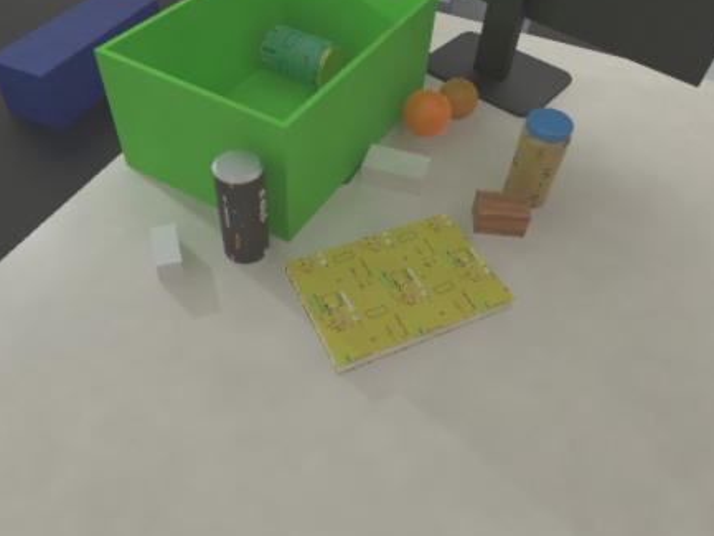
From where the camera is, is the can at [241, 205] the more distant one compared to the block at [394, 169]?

No.

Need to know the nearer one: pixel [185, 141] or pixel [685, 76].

Pixel [185, 141].

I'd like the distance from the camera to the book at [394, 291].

673 mm.

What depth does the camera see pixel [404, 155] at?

807 mm.

